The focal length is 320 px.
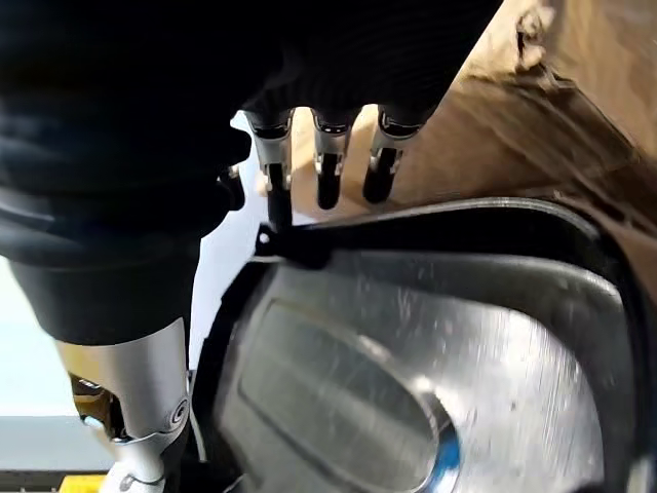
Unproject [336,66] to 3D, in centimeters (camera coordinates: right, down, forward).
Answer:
(0.5, -4.3, 7.1)

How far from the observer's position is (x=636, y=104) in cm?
14.1

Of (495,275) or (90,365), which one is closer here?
(90,365)

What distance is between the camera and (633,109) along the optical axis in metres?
0.141

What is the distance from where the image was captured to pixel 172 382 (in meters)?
0.111

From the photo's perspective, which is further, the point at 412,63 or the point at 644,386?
the point at 644,386

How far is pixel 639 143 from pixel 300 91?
0.157m

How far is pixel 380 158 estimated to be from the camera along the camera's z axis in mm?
148

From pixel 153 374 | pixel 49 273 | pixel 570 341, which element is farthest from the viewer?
pixel 570 341

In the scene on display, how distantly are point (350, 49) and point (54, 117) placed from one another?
0.054 m

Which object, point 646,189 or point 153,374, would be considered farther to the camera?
point 646,189

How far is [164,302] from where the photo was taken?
8.1 cm

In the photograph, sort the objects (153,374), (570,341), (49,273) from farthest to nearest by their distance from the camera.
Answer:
(570,341)
(153,374)
(49,273)

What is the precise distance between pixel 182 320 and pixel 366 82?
0.262 feet

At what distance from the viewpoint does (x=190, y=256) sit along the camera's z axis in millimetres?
77

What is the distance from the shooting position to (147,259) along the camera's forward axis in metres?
0.067

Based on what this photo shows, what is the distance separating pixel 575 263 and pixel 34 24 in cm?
17.7

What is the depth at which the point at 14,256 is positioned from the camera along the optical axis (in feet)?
0.191

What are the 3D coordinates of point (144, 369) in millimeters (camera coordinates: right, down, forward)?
(-48, 31, 93)

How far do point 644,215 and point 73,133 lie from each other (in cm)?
20.9

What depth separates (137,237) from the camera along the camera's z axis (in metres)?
0.062

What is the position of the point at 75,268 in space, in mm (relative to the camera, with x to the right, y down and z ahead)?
(-46, 1, 63)

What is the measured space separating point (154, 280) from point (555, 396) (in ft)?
0.522
